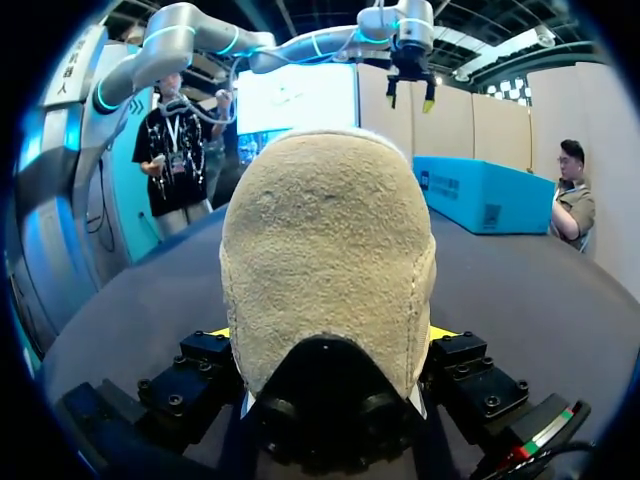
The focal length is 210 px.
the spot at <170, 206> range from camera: 87.9 cm.
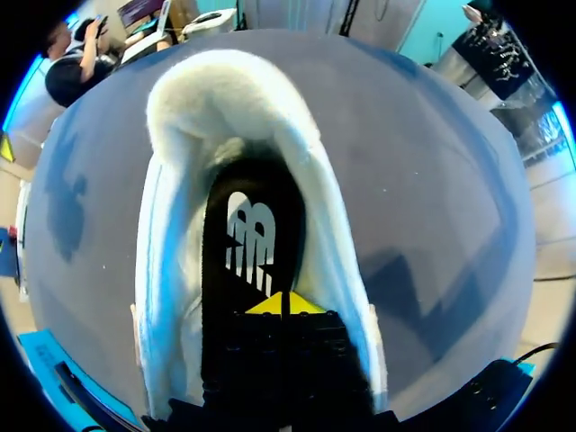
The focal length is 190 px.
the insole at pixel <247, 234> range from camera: 10.9 cm.
